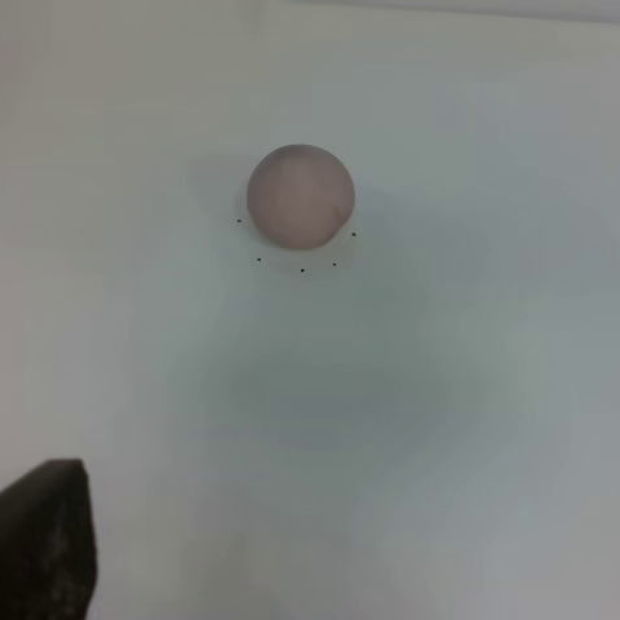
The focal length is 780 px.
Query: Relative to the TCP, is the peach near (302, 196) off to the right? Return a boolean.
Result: false
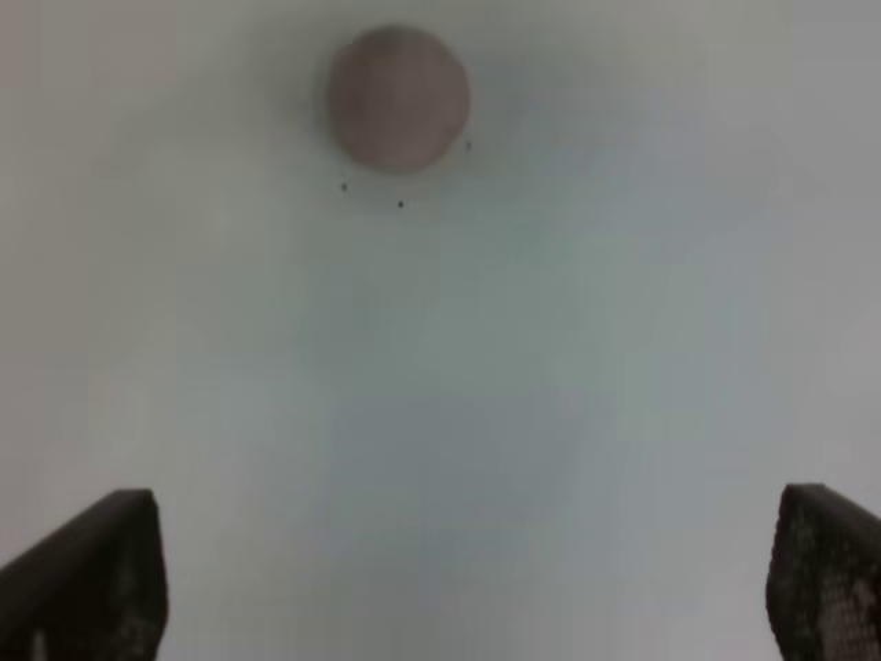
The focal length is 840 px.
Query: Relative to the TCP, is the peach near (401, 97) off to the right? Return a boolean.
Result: false
